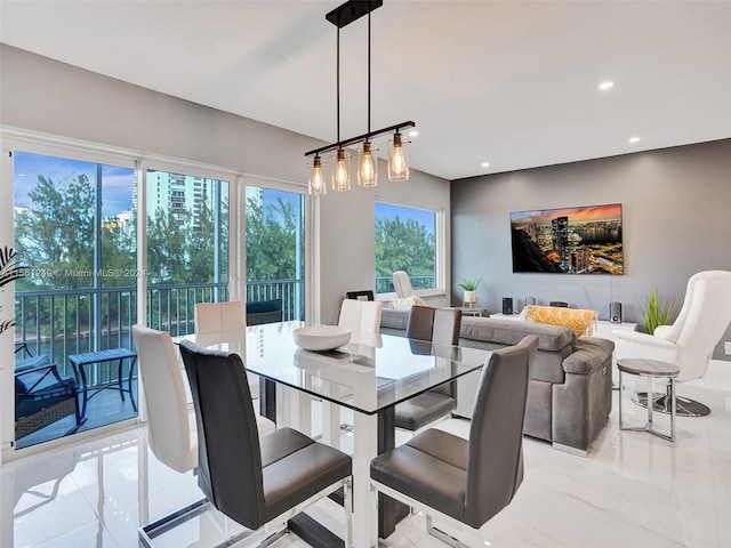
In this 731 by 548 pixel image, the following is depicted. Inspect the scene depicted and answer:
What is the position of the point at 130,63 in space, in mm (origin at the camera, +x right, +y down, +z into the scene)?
(-1610, -1445, 2678)

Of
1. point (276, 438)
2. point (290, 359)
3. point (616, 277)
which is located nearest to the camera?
point (276, 438)

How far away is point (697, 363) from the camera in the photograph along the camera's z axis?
326cm

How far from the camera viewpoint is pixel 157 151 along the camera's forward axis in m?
3.18

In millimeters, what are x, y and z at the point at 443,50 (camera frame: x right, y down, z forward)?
(514, -1467, 2564)

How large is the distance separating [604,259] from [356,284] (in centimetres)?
340

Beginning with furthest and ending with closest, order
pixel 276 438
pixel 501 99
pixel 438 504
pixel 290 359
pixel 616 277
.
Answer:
pixel 616 277
pixel 501 99
pixel 290 359
pixel 276 438
pixel 438 504

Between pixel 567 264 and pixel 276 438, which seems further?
pixel 567 264

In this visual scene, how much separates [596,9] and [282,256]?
3.28m

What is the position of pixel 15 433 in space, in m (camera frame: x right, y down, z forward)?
(-2.33, 1.06, 2.60)

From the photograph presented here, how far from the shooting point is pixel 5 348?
2.57m

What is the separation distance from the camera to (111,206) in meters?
3.08

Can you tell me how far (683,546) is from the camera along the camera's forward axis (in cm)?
175

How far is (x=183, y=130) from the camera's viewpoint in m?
3.34

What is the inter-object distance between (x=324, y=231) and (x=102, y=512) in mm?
3173

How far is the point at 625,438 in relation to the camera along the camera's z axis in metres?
2.82

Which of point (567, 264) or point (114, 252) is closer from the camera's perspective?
point (114, 252)

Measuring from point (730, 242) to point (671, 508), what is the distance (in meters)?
3.93

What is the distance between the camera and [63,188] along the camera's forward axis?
2857 mm

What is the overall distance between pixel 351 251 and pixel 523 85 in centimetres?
258

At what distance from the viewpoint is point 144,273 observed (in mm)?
3172

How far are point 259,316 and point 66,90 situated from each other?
7.77 feet

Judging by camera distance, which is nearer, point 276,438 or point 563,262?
point 276,438
